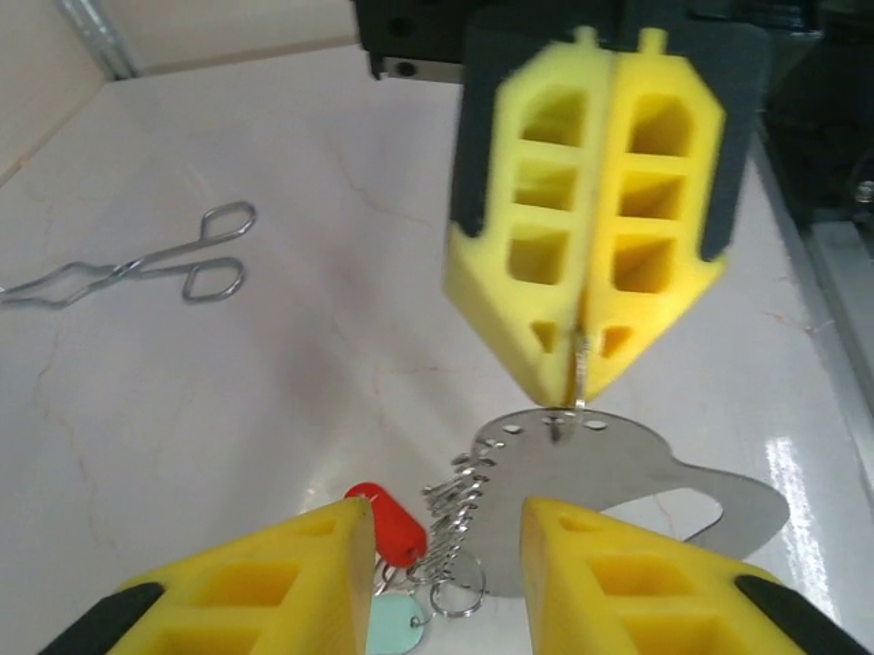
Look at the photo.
Can you confirm the pale green tag at column 396, row 628 lies to the right of the end effector?
No
How far forward of the tool tip is the keys at column 470, row 512, along the tool axis in centimeters? Leave out the unit.
3.6
The keys at column 470, row 512 sideways from the fingers: how far in centimeters?
right: 0.7
How far does the hand have to reach forward to get level with the pale green tag at column 396, row 628 in centimeters? Leave out the unit.
7.4
